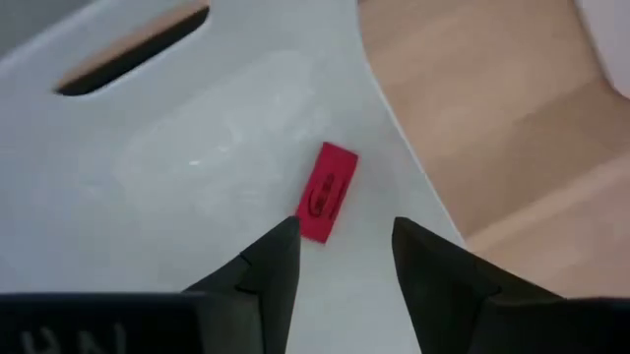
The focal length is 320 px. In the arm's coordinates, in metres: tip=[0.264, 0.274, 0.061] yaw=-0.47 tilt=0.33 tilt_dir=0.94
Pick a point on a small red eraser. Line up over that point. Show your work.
Small red eraser: at (336, 165)
Where the gripper would land: (332, 214)
Offset right in the picture ≈ 0.002 m
Offset up in the picture ≈ 0.026 m
Picture right, in the arm's axes = (cos(yaw), sin(yaw)) = (cos(-0.47), sin(-0.47)) = (0.892, -0.453)
Picture up, in the arm's axes = (-sin(yaw), cos(yaw)) = (0.453, 0.892)
Move = offset right * picture right + offset up * picture up = 0.002 * (0.892, -0.453) + 0.026 * (0.453, 0.892) = (0.014, 0.022) m
Target = tip + move = (0.264, 0.274) + (0.014, 0.022) = (0.278, 0.296) m
Length of the move = sqrt(0.014^2 + 0.022^2) = 0.026 m
Lined up before moving (within 0.02 m)? 0.026 >= 0.02, so no
